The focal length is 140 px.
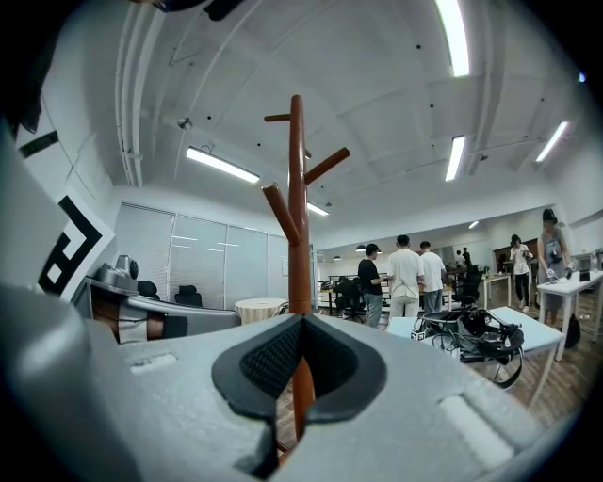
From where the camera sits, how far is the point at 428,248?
2058mm

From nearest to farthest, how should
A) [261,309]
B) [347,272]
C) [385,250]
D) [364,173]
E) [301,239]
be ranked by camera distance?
1. [301,239]
2. [261,309]
3. [364,173]
4. [385,250]
5. [347,272]

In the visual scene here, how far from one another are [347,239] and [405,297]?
3068mm

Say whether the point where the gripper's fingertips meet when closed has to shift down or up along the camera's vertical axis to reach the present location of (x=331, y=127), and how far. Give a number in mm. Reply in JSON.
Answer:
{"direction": "up", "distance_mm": 2119}

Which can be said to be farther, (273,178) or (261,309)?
(273,178)

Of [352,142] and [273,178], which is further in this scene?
[273,178]

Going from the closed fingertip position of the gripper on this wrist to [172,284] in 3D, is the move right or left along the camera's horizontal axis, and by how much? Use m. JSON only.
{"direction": "left", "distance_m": 2.308}

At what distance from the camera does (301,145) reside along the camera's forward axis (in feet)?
0.779

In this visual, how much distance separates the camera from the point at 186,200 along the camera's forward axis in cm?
234.8

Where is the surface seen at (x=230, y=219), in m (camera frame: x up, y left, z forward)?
(0.488, 1.667, 3.036)

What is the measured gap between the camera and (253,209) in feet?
11.701

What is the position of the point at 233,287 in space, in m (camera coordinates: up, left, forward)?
(-0.997, 1.497, 2.791)

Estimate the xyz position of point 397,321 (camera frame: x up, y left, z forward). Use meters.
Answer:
(-0.767, -0.894, 1.107)

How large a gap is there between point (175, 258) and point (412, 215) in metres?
5.509

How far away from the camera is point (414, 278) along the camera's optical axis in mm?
1570

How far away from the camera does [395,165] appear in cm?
288.6

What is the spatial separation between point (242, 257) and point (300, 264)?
3.241 m

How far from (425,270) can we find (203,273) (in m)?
3.961

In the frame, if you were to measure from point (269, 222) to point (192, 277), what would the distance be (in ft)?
7.668

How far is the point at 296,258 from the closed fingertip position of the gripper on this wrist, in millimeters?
89

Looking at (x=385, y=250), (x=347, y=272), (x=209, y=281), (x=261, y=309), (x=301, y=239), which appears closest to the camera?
(x=301, y=239)

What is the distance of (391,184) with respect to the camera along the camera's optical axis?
11.725 ft

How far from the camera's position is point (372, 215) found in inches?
158.17

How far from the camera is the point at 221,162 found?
1.772 m

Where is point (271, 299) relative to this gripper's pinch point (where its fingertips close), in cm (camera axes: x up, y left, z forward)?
(-121.1, 66.6, 278.7)

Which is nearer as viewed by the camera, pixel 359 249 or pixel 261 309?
pixel 261 309

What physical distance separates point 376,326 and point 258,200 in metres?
3.950
